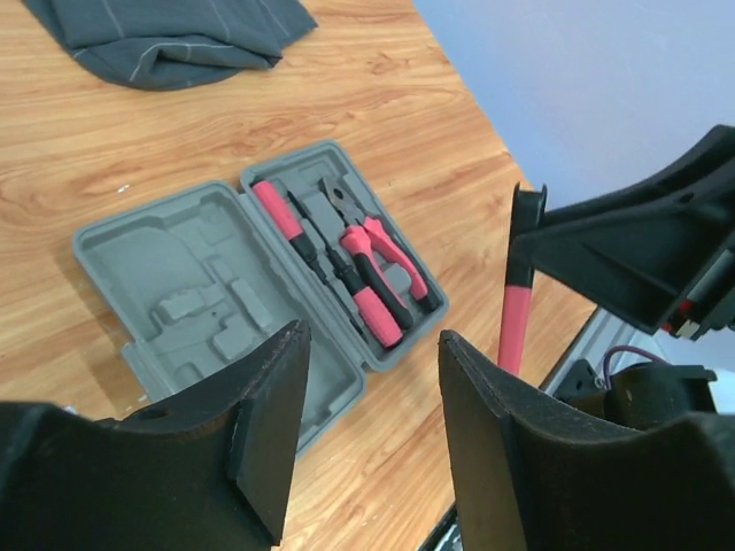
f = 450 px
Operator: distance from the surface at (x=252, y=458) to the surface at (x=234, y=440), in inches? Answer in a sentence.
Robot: My estimate is 0.5 in.
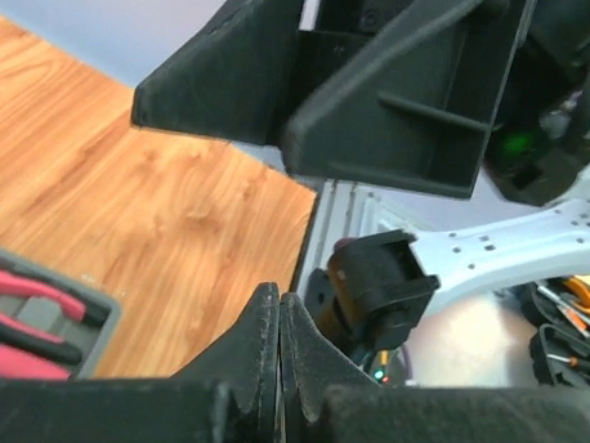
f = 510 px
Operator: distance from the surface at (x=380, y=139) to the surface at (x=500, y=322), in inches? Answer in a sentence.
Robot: My estimate is 24.6 in.
